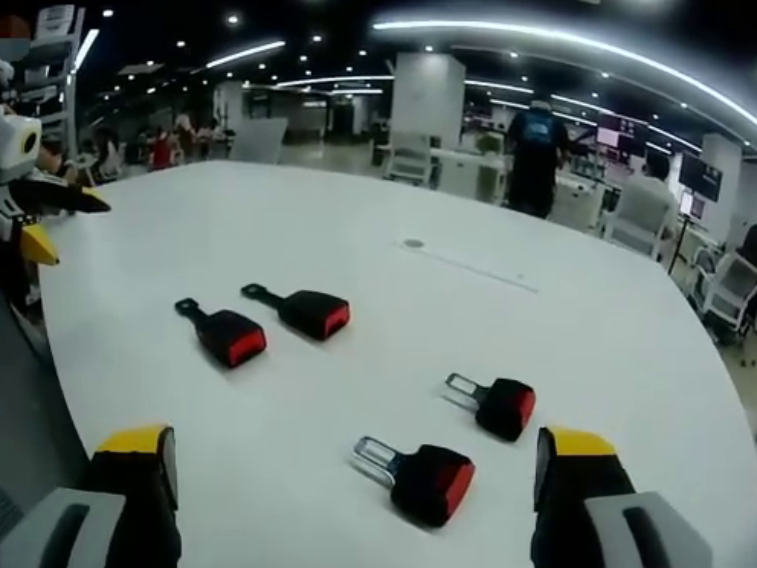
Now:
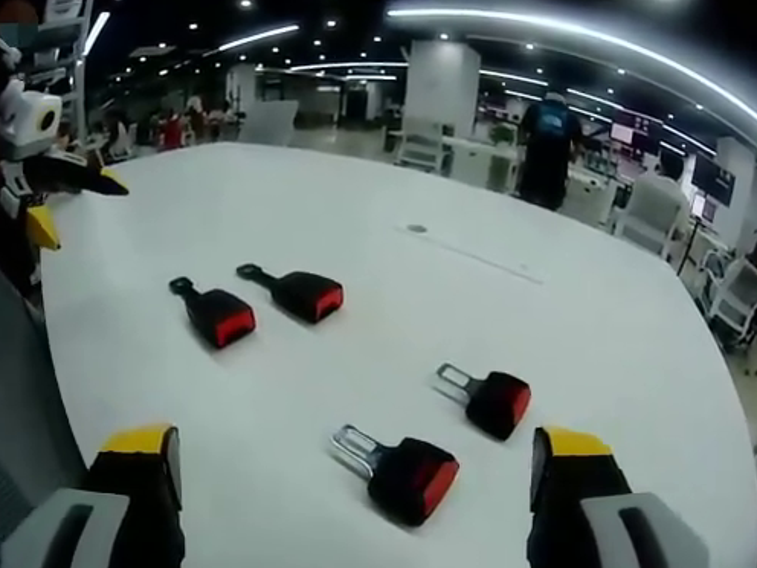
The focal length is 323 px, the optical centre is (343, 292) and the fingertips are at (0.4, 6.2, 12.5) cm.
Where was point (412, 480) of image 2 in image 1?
[433, 483]
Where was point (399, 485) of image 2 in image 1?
[420, 490]
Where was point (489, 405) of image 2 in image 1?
[497, 410]
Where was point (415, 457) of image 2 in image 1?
[434, 462]
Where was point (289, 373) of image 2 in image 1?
[302, 390]
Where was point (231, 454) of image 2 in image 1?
[252, 470]
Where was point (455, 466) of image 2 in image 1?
[472, 468]
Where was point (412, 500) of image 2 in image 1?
[434, 502]
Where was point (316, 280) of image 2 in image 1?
[322, 298]
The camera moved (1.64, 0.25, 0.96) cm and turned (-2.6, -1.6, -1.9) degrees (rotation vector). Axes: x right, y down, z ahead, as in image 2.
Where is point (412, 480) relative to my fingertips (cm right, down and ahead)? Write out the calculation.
Match in image 1: (433, 483)
Lens distortion: too large to triangulate
Depth ≈ 17.0 cm
Right of the camera ≈ 4.2 cm
Down from the camera ≈ 11.5 cm
Offset = (right, down, depth) − fingertips = (4.2, 11.5, 17.0) − (0.4, 6.2, 12.5) = (3.8, 5.3, 4.5) cm
Between the fingers? no
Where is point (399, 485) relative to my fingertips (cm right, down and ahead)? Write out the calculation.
Match in image 1: (420, 490)
Lens distortion: too large to triangulate
Depth ≈ 17.0 cm
Right of the camera ≈ 3.4 cm
Down from the camera ≈ 11.9 cm
Offset = (right, down, depth) − fingertips = (3.4, 11.9, 17.0) − (0.4, 6.2, 12.5) = (3.0, 5.7, 4.5) cm
Between the fingers? no
